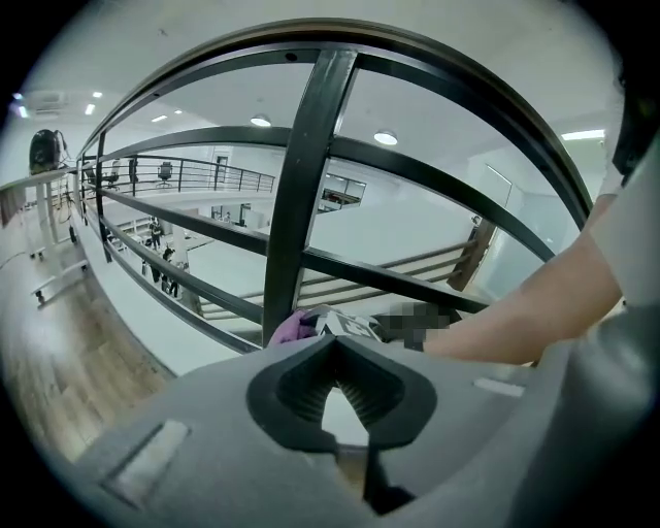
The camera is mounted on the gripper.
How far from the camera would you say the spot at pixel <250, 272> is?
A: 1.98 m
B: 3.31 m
A
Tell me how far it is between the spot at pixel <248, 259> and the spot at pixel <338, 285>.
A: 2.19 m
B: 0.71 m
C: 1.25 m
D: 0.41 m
C
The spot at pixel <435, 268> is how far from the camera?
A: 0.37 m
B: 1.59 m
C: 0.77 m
B
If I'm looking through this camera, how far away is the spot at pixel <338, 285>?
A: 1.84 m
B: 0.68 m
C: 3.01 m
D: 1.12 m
A
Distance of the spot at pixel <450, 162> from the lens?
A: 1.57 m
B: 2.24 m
B
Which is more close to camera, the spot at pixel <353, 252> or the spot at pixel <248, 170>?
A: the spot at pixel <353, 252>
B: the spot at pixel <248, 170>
A
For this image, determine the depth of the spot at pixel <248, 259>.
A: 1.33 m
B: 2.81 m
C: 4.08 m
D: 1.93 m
D
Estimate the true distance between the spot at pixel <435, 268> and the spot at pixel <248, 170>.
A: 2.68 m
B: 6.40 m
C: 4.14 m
B
